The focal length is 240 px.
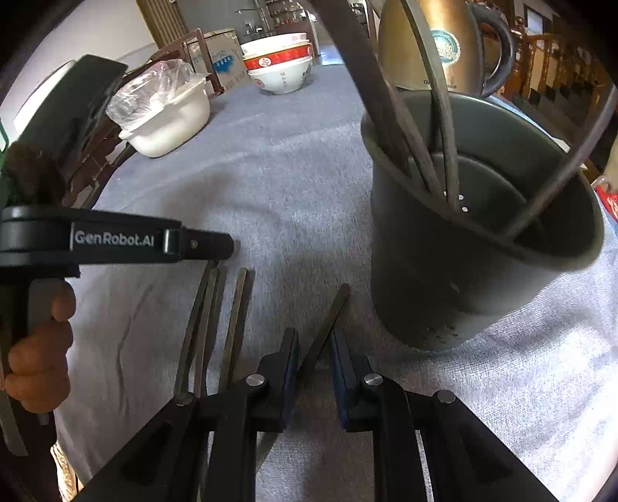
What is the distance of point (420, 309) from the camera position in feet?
0.242

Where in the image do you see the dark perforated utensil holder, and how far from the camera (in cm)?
(463,270), 4.4 cm

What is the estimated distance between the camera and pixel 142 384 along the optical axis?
130mm

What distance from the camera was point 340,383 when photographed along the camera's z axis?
3.17 inches

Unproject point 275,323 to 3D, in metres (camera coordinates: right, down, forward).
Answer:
(-0.022, 0.030, 0.137)

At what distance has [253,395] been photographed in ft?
0.225

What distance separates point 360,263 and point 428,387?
8.4 cm

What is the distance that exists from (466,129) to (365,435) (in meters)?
0.148

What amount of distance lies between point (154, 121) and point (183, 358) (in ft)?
1.101

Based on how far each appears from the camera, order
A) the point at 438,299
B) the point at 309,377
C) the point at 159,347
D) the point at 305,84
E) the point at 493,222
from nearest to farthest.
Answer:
the point at 438,299 → the point at 493,222 → the point at 309,377 → the point at 159,347 → the point at 305,84

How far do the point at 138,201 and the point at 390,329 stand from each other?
0.338 m

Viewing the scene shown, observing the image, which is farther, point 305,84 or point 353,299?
point 305,84

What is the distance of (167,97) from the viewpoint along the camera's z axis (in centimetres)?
22.6

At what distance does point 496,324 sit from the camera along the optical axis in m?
0.108

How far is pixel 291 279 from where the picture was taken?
0.149m

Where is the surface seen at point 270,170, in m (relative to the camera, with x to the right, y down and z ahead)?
(-0.040, -0.097, 0.210)

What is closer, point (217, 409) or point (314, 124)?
point (217, 409)

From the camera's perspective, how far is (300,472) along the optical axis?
3.67 inches
